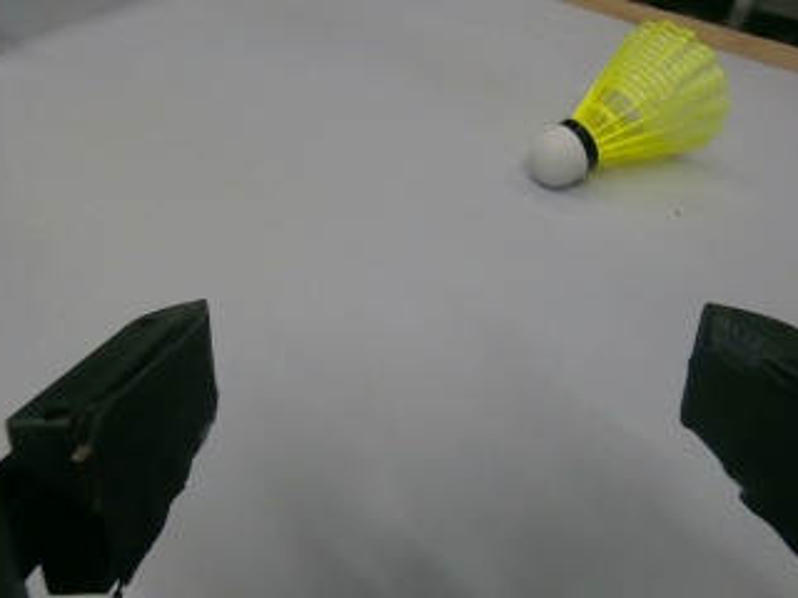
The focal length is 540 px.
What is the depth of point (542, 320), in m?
0.20
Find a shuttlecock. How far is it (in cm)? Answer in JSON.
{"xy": [637, 108], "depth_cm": 23.9}
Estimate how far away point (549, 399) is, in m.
0.18
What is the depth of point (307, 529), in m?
0.15
